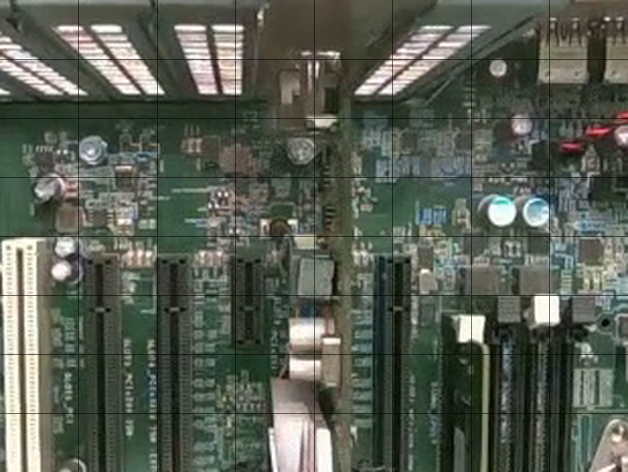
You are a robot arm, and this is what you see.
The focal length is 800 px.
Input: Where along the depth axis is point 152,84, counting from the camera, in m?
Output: Approximately 0.190m.
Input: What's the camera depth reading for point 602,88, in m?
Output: Approximately 0.231m.
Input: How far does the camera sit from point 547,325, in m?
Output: Approximately 0.216m.
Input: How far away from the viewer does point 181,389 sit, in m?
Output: Approximately 0.223m.
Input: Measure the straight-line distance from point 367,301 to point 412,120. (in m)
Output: Approximately 0.052m.
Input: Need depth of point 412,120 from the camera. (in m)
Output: Approximately 0.228m.
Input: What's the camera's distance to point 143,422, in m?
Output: Approximately 0.223m.
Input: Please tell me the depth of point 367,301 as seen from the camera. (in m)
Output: Approximately 0.226m.
